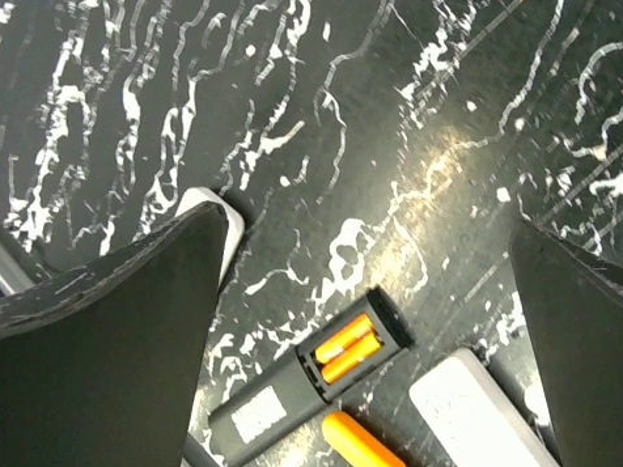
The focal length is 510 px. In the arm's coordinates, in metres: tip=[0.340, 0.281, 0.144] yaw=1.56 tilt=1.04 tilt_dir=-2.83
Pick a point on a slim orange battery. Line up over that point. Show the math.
Slim orange battery: pixel (360, 327)
Going straight down, the gripper lands at: (488, 227)
Gap right in the picture ≈ -0.070 m
Gap up in the picture ≈ -0.055 m
Picture right, in the arm's axes = (cos(yaw), sin(yaw)) = (cos(1.56), sin(1.56)) = (0.011, 1.000)
Picture up, in the arm's axes = (-sin(yaw), cos(yaw)) = (-1.000, 0.011)
Move = gap right × picture right + gap up × picture up = -0.070 × (0.011, 1.000) + (-0.055) × (-1.000, 0.011) = (0.054, -0.071) m
Target = tip + move = (0.340, 0.281) + (0.054, -0.071) = (0.394, 0.210) m
Length of the move = √(0.054² + (-0.071)²) = 0.089 m
Lined up to begin with (within 0.02 m)? 0.089 ≥ 0.02, so no
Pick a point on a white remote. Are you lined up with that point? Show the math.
White remote: pixel (471, 416)
Going straight down, the gripper lands at: (488, 227)
Gap right in the picture ≈ -0.006 m
Gap up in the picture ≈ -0.089 m
Picture right, in the arm's axes = (cos(yaw), sin(yaw)) = (cos(1.56), sin(1.56)) = (0.011, 1.000)
Picture up, in the arm's axes = (-sin(yaw), cos(yaw)) = (-1.000, 0.011)
Move = gap right × picture right + gap up × picture up = -0.006 × (0.011, 1.000) + (-0.089) × (-1.000, 0.011) = (0.089, -0.007) m
Target = tip + move = (0.340, 0.281) + (0.089, -0.007) = (0.429, 0.274) m
Length of the move = √(0.089² + (-0.007)²) = 0.089 m
Lined up (within 0.02 m)? 0.089 ≥ 0.02, so no
